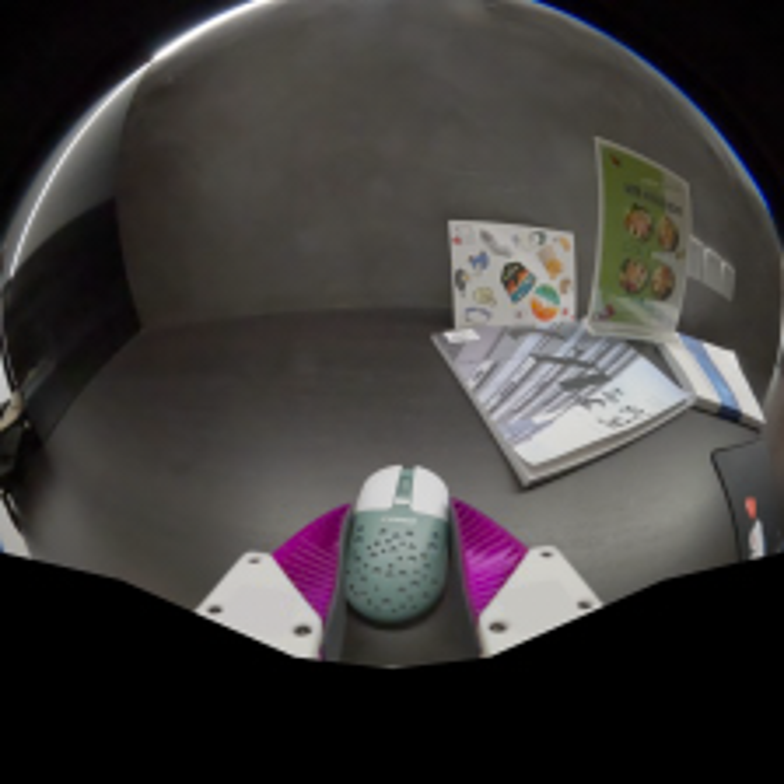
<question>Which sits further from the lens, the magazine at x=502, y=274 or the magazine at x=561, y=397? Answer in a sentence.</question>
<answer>That's the magazine at x=502, y=274.</answer>
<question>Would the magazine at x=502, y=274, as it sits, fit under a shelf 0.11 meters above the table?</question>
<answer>No.</answer>
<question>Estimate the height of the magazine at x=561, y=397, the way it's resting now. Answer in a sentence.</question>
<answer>Its top is 0.026 meters up.</answer>
